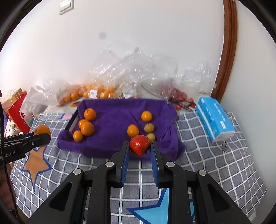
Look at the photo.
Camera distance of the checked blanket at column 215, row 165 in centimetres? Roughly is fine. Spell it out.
twenty-one centimetres
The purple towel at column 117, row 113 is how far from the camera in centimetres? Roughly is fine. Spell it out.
thirty-six centimetres
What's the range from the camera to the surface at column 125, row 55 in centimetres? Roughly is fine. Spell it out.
forty-one centimetres
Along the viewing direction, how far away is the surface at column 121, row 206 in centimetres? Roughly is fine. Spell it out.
sixteen centimetres
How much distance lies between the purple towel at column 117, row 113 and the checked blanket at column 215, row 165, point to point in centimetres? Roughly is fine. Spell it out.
thirty-five centimetres
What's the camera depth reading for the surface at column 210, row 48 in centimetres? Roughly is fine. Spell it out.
thirty-six centimetres
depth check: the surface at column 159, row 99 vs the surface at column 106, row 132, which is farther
the surface at column 159, row 99
